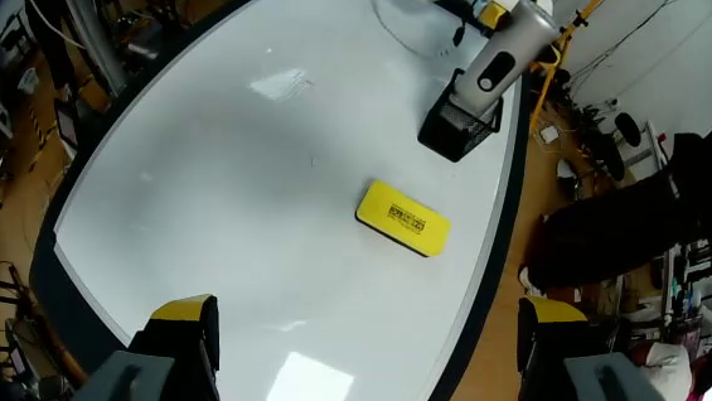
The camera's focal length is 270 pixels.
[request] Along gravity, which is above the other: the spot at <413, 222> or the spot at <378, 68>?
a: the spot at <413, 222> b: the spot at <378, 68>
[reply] a: the spot at <413, 222>
